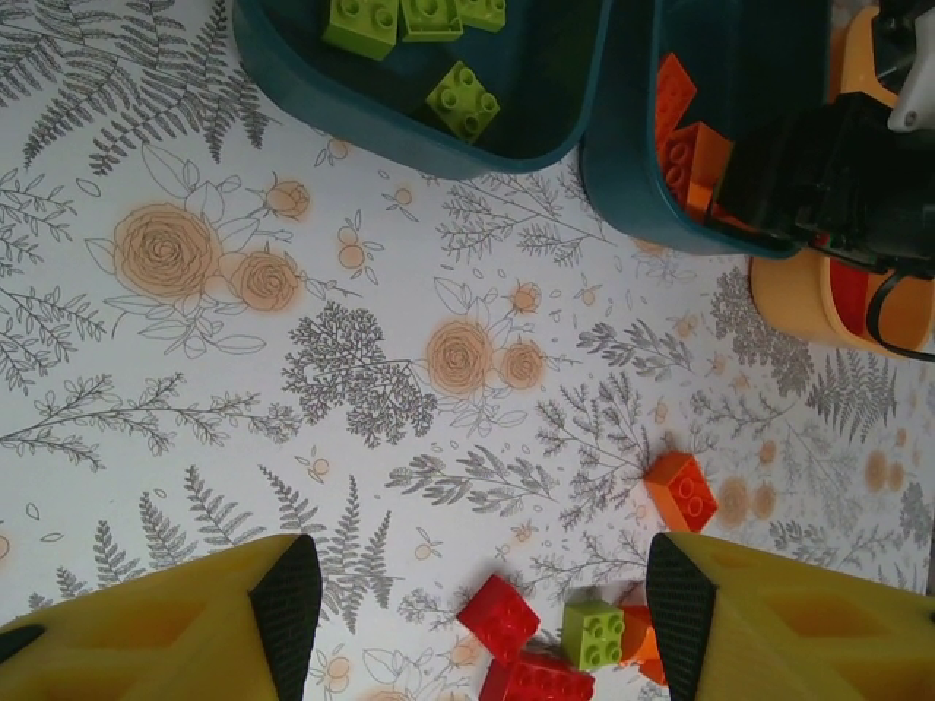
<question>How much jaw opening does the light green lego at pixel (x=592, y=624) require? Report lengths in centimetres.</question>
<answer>Maybe 3.7 centimetres.</answer>
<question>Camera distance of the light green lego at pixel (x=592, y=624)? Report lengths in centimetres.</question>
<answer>The camera is 33.0 centimetres from the light green lego at pixel (x=592, y=624).</answer>
